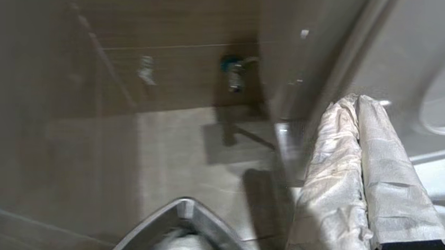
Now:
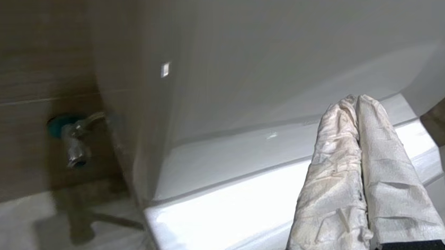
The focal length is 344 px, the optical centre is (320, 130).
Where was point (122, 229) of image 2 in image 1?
[254, 142]
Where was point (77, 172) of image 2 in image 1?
[230, 97]
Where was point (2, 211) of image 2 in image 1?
[187, 115]
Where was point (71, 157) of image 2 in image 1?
[231, 85]
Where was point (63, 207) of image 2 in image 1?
[221, 120]
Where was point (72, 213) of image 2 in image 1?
[224, 125]
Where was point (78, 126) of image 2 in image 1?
[238, 65]
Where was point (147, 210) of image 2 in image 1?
[277, 123]
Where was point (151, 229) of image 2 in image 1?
[278, 134]
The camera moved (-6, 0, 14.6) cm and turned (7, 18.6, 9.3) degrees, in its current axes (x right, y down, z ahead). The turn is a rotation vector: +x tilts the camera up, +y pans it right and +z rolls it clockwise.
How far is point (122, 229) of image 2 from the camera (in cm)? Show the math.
Match in image 1: (254, 142)
Lens distortion: small
With the camera's turn undone = (254, 142) rotated by (-7, -18.6, -9.3) degrees = (131, 211)
Parallax in y = 211 − 229 = -18 px
Pixels from centre = 211 − 130 = 81 px
Depth = (focal length × move down − pixels from centre × move ahead) / parallax = (344 × 0 − 81 × 14.6) / (-18) = (0 − 1182.6) / (-18) = -1182.6 / (-18) = 65.7 cm
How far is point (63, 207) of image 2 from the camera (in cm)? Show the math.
Match in image 1: (221, 120)
Lens distortion: small
With the camera's turn undone = (221, 120) rotated by (-7, -18.6, -9.3) degrees = (85, 193)
Parallax in x = 85 − 63 = 22 px
Pixels from centre = 85 − 320 = -235 px
Depth = (focal length × move right − pixels from centre × move ahead) / parallax = (344 × (-6) − (-235) × 14.6) / 22 = (-2064 − (-3431)) / 22 = 1367 / 22 = 62.1 cm
